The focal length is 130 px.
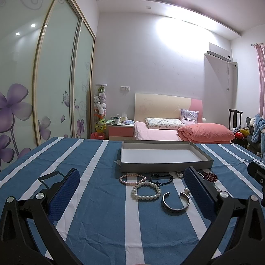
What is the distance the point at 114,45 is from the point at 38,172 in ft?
8.563

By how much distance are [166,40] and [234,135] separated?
2.259m

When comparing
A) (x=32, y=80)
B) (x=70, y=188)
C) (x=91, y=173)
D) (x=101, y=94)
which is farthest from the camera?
(x=101, y=94)

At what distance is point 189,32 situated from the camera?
6.570 ft

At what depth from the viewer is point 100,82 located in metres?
2.278

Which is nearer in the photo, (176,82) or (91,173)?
(91,173)

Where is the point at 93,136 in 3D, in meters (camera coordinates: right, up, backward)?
(-0.680, -0.073, -2.136)

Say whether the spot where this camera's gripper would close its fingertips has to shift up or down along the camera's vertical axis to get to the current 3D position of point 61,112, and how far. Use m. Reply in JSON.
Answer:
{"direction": "up", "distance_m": 0.273}

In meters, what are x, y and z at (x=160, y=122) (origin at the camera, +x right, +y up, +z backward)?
(0.468, 0.160, -2.083)

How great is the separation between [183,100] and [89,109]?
6.189 feet

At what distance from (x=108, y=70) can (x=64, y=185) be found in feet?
8.272

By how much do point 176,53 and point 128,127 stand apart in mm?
1884

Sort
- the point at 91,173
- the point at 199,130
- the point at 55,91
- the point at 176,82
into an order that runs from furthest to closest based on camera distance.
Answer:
the point at 176,82
the point at 199,130
the point at 55,91
the point at 91,173

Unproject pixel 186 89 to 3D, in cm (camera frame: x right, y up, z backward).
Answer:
(114.0, 89.9, -237.2)

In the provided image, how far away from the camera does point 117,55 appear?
7.080 feet

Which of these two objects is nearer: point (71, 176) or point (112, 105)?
point (71, 176)

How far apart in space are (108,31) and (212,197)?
296.1cm

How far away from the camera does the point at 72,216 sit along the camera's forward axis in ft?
0.607

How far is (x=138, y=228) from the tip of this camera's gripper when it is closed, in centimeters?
14.8

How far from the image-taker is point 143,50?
2.147 meters

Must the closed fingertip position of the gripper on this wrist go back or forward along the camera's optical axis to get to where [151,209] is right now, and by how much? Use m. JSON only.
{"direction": "forward", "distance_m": 0.096}

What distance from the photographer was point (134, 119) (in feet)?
7.912

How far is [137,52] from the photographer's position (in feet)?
7.062

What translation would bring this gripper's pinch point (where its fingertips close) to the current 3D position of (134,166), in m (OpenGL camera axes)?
(0.006, -0.063, -0.224)

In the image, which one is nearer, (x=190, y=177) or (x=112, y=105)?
(x=190, y=177)

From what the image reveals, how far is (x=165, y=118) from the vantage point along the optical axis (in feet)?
7.946

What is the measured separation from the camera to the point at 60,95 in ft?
4.041
